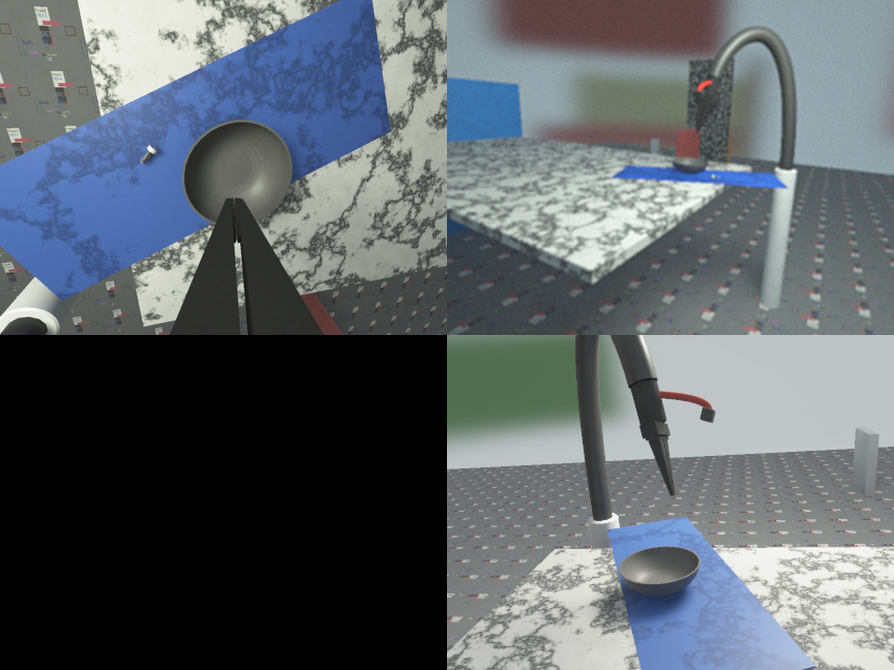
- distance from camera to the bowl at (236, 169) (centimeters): 33.1
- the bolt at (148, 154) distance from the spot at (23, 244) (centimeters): 24.2
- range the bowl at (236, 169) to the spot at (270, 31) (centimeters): 20.8
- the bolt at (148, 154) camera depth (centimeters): 29.2
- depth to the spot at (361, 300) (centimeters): 155.9
